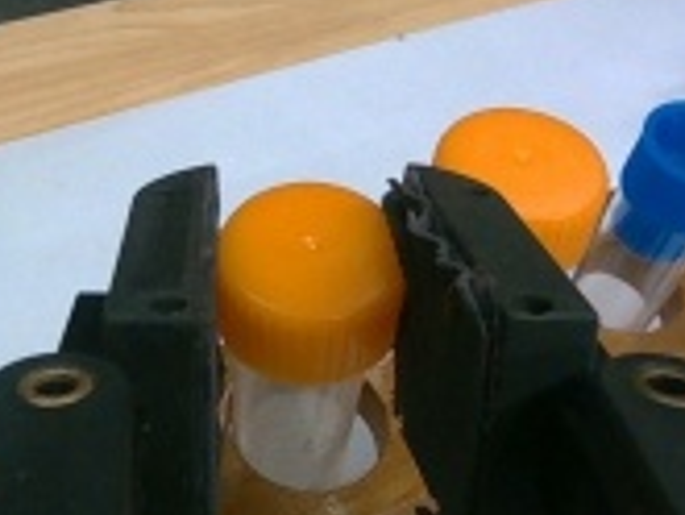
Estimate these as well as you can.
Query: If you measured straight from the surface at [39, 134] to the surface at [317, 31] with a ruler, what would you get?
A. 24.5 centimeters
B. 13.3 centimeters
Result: B
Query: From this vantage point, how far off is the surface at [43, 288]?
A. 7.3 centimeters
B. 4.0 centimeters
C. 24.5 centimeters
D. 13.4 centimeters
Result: C
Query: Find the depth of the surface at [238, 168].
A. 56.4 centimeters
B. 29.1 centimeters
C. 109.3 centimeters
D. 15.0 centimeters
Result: B
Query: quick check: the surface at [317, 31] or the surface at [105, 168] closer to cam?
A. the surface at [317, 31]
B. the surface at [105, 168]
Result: B
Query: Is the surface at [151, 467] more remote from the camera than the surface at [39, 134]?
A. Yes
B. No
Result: B
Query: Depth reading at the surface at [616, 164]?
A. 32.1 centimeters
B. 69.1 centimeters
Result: A
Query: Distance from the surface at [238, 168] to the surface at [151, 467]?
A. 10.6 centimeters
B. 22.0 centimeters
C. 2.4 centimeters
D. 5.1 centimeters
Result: B
